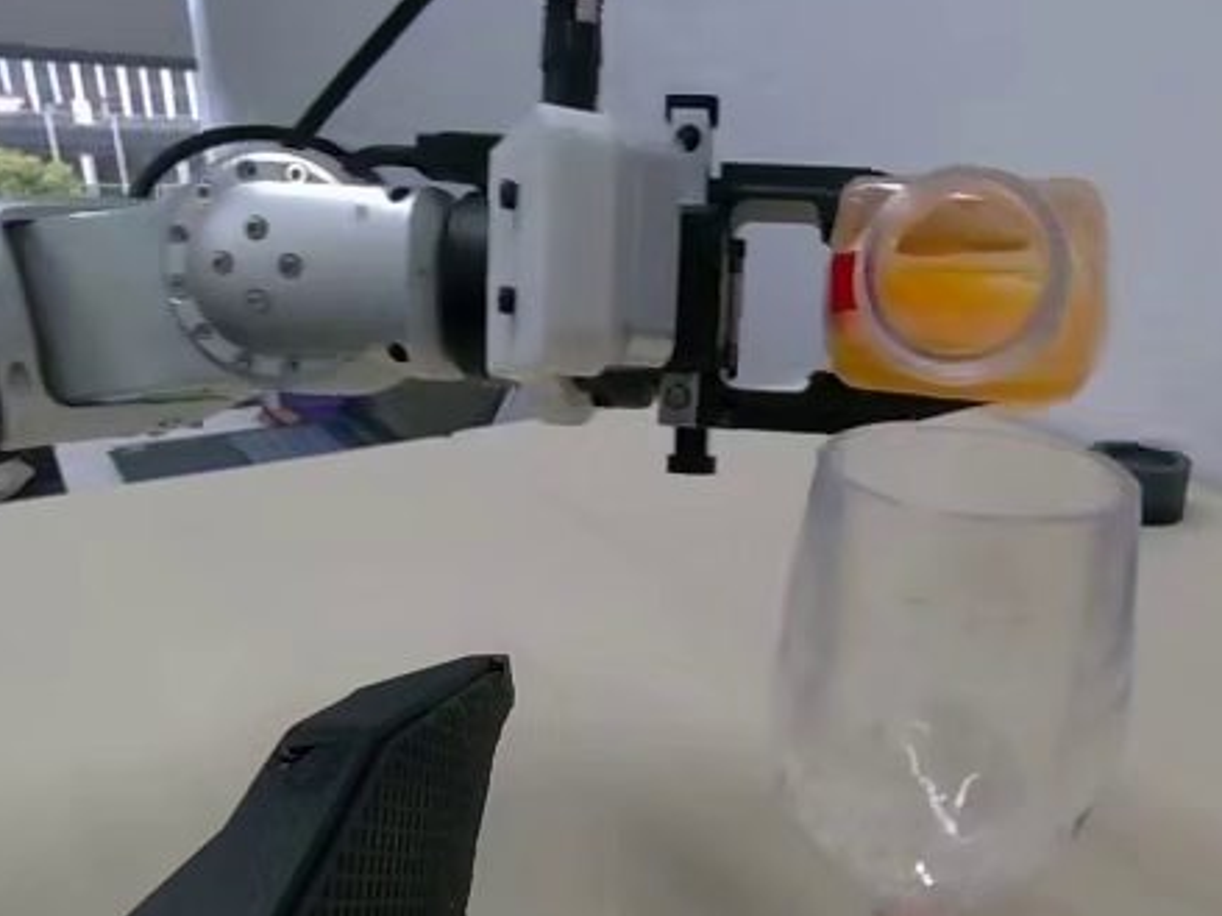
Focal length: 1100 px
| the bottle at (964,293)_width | 5.2 cm |
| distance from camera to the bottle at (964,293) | 20.5 cm |
